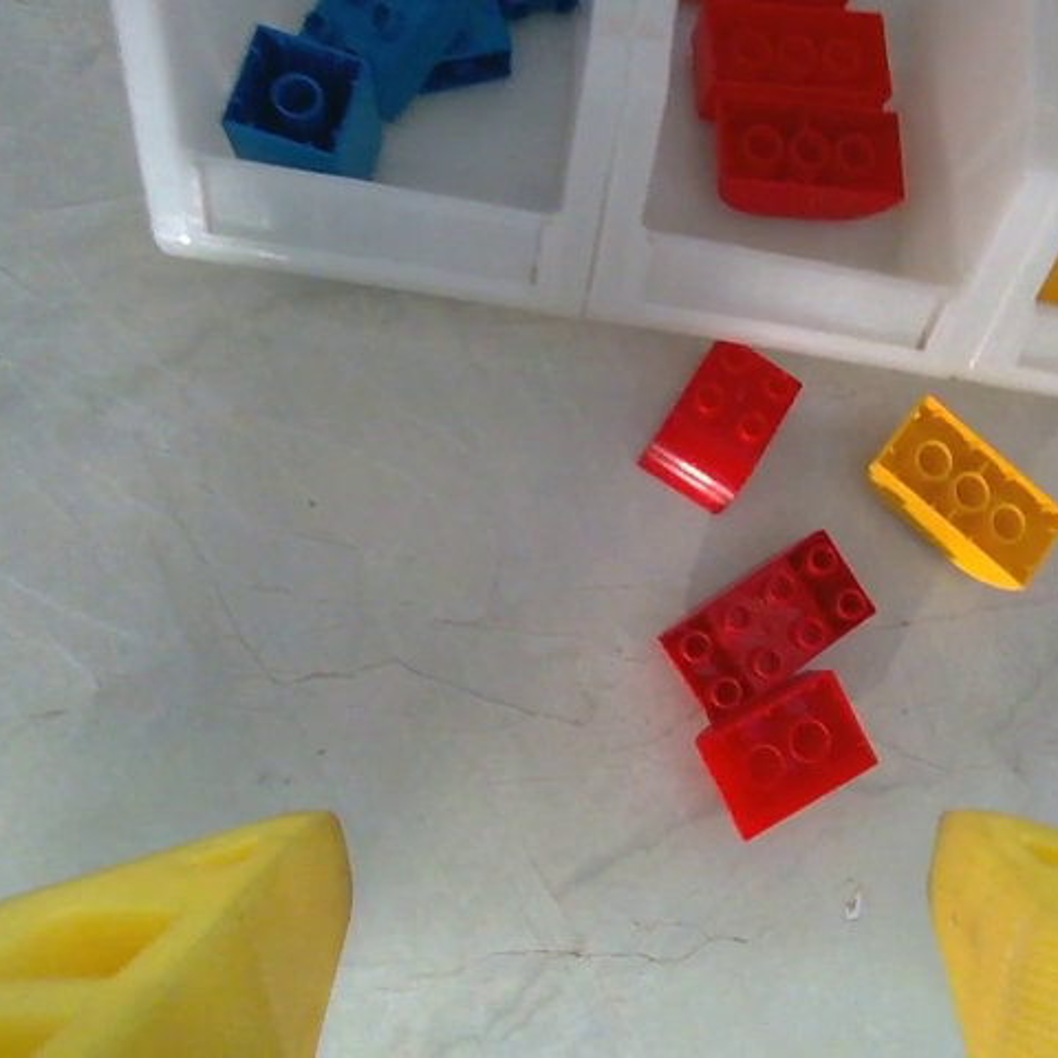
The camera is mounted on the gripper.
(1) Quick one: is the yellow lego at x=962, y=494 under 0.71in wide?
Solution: no
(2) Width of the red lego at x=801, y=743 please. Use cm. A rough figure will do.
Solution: 5cm
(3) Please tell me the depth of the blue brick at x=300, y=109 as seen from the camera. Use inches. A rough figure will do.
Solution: 10in
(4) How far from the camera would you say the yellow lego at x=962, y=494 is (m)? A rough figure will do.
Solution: 0.29m
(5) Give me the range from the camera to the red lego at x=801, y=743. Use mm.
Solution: 258mm
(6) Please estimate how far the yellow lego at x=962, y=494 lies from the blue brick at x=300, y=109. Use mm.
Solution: 234mm
